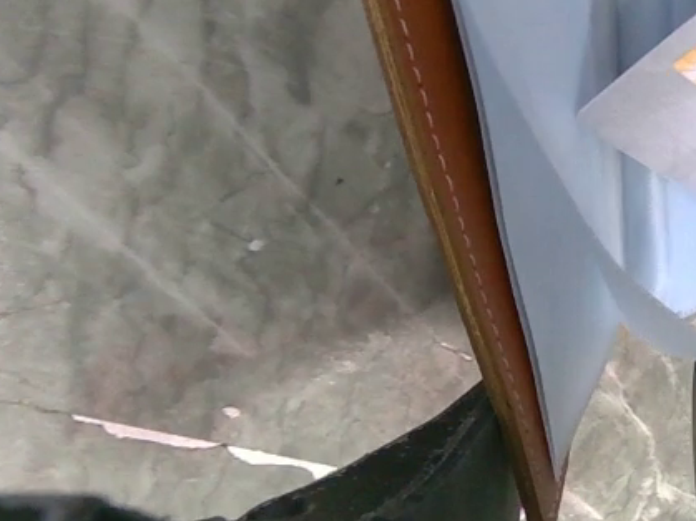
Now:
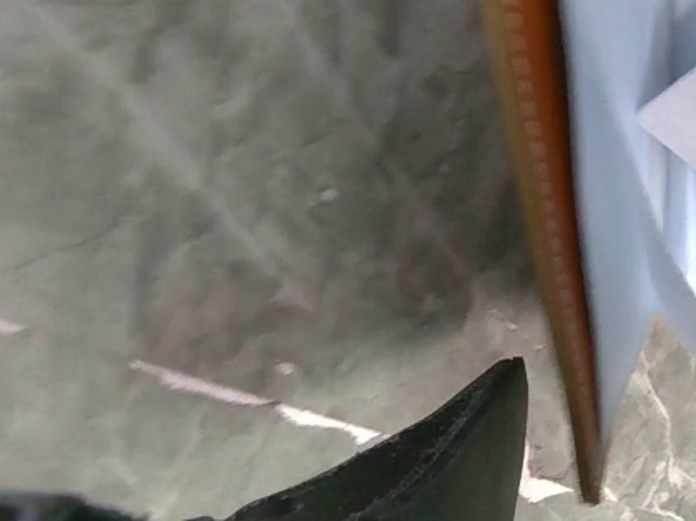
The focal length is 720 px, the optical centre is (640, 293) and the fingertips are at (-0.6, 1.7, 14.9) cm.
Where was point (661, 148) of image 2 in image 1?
[614, 153]
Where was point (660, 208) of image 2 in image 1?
[615, 219]
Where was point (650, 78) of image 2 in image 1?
[588, 82]
